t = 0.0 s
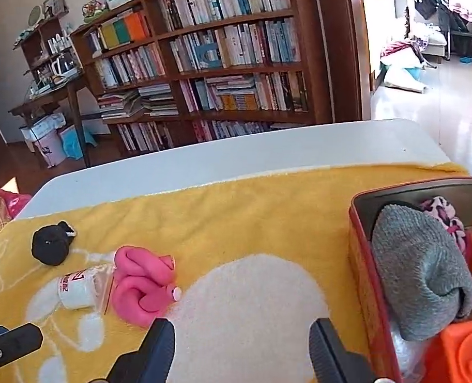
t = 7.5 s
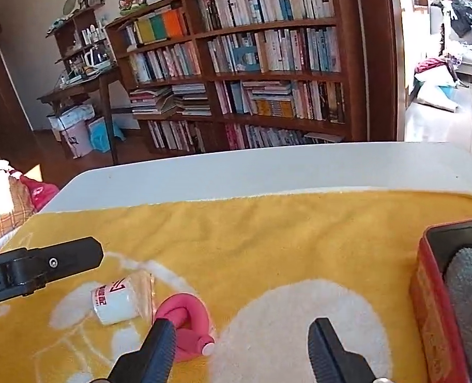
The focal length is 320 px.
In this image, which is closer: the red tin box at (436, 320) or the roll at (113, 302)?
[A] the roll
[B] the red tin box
B

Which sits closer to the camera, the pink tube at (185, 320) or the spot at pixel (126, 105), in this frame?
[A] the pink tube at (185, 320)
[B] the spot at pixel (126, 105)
A

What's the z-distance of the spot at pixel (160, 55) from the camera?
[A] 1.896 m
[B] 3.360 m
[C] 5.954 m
A

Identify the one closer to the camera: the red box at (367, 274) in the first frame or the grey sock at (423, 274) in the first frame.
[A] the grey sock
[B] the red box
A

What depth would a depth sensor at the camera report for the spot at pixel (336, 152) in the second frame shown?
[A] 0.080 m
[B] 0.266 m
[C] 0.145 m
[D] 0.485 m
D

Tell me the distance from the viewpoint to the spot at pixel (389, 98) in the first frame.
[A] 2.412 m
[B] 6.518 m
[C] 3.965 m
A

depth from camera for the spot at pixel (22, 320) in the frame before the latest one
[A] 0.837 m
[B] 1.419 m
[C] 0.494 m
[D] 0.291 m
D

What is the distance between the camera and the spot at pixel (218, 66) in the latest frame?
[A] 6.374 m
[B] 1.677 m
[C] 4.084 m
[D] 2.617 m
B

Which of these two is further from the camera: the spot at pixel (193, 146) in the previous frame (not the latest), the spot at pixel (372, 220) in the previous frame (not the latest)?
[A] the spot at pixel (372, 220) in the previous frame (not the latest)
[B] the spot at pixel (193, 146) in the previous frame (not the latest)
B

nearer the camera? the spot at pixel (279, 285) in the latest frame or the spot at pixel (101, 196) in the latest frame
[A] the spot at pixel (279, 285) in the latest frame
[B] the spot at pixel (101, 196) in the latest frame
A

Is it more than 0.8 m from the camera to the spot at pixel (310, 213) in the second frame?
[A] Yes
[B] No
B

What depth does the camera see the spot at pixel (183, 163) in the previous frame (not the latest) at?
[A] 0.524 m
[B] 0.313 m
A

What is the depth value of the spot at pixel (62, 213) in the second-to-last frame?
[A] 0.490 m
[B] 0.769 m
A

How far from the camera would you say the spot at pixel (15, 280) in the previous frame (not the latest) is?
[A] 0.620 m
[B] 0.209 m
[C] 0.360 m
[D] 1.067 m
C

